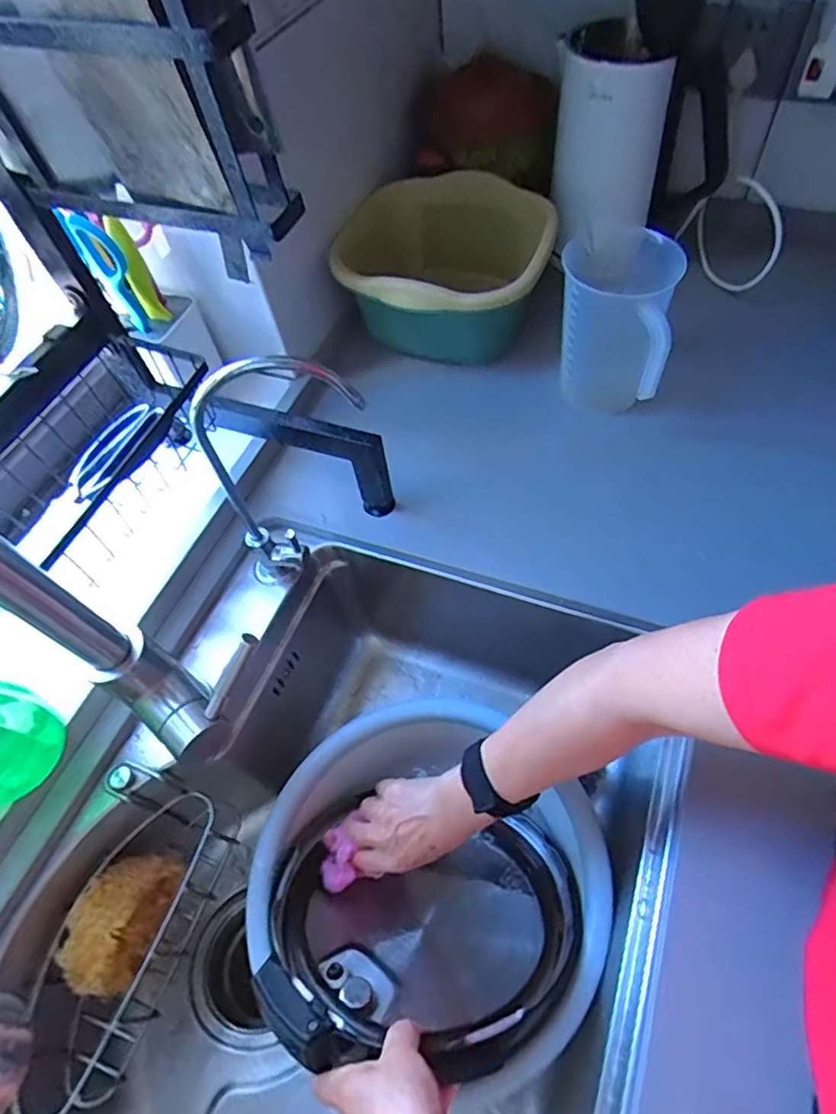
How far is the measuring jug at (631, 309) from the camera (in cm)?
64.0
